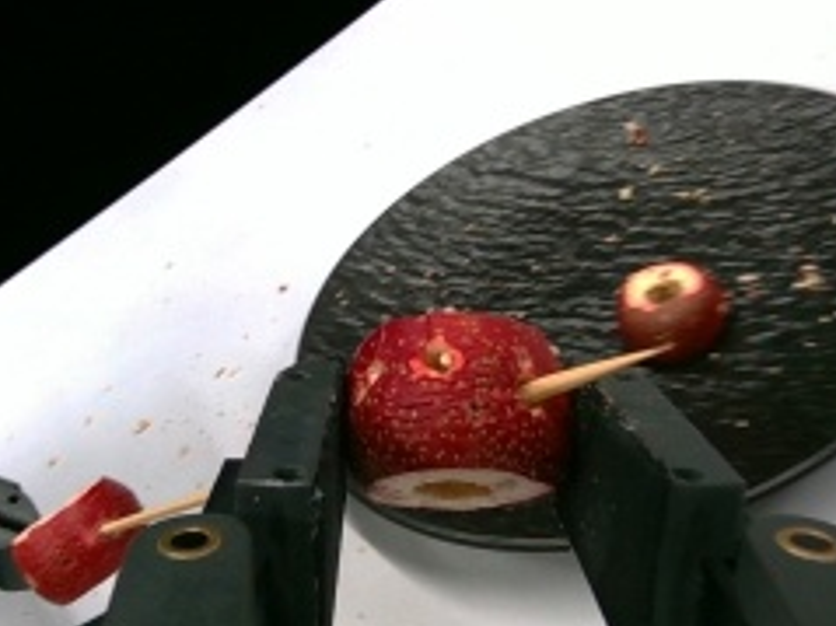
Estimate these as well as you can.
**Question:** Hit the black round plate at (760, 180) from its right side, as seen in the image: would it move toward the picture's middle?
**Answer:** yes

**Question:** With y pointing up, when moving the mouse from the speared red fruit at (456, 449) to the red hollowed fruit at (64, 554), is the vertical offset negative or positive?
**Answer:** negative

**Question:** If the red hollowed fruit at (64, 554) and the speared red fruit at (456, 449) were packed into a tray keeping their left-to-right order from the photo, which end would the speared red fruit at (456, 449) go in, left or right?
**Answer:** right

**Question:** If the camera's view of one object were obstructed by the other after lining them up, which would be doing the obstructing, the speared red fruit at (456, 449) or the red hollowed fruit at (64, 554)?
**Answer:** the speared red fruit

